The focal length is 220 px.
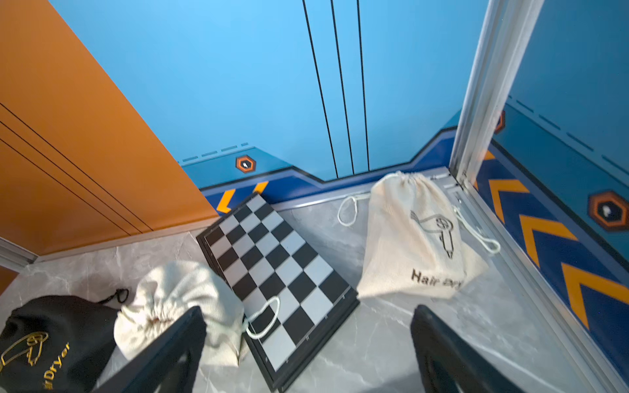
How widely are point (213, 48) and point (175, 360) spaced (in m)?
0.38

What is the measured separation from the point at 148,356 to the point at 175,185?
52.1cm

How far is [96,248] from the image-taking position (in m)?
0.59

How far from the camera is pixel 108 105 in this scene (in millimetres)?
380

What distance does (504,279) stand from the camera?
1.049 ft

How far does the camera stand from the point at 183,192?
524mm

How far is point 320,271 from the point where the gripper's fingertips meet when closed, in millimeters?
271

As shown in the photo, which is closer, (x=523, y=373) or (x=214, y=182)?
(x=523, y=373)

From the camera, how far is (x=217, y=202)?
1.813ft

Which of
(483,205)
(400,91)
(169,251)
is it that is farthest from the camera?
(169,251)

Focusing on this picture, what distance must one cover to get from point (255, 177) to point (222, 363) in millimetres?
323

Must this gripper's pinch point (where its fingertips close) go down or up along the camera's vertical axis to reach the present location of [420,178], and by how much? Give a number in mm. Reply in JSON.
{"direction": "up", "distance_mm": 72}

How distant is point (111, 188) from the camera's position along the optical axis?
50.5 cm

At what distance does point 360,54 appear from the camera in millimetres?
348

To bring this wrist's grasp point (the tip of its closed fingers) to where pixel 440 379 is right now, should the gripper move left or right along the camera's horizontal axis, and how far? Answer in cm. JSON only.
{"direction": "right", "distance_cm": 4.5}

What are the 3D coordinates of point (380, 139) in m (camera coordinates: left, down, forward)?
(-0.151, -0.101, 0.455)

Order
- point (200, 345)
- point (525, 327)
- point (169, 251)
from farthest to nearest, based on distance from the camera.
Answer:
1. point (169, 251)
2. point (525, 327)
3. point (200, 345)

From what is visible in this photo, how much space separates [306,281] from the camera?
350 millimetres

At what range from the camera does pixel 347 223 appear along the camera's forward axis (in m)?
0.45

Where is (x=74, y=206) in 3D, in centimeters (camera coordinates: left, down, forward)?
(57.0, 3.5, 53.9)

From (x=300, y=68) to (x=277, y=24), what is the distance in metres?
0.07

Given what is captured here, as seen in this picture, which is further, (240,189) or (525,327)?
(240,189)

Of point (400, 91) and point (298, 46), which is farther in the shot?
point (400, 91)

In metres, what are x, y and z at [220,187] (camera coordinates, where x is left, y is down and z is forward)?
(0.204, -0.010, 0.520)

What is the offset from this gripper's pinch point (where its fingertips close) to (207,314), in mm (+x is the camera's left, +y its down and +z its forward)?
(109, 72, 142)

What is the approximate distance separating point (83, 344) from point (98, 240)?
0.40 m

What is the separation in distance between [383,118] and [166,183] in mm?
490
